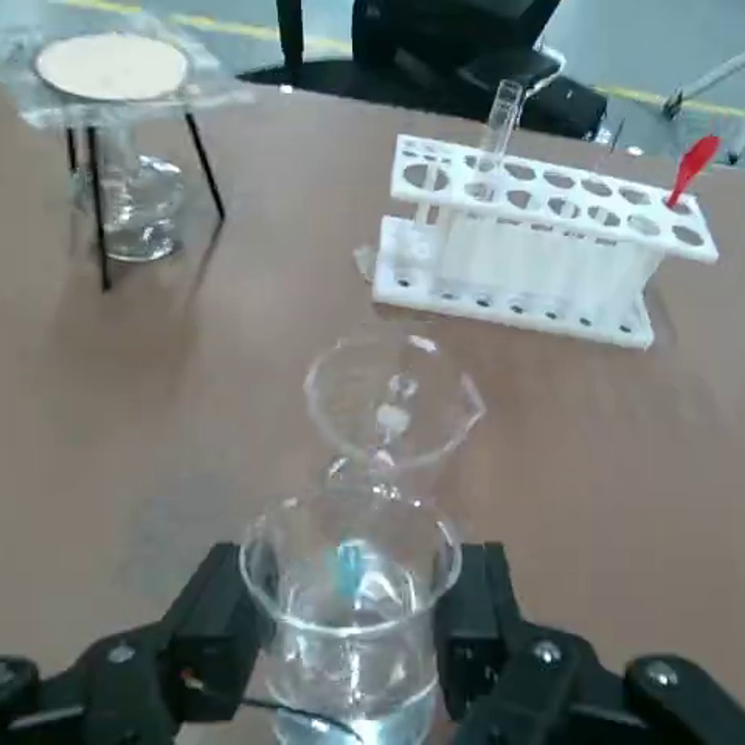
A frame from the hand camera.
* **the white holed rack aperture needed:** 4.6 inches
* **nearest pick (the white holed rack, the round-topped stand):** the round-topped stand
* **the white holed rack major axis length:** 8.4 inches
